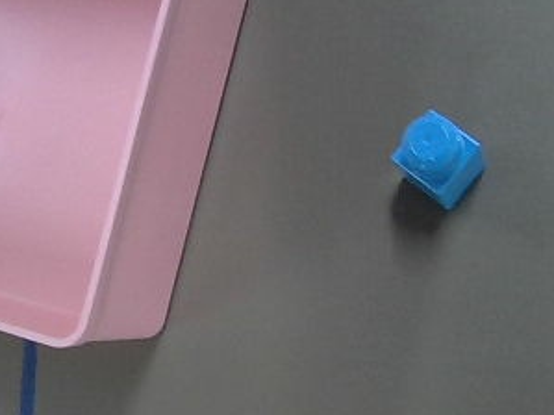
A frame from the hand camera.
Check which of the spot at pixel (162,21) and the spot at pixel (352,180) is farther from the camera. The spot at pixel (352,180)
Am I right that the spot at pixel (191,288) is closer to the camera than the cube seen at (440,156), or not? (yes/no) No
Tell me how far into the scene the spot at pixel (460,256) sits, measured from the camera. 44.8 centimeters
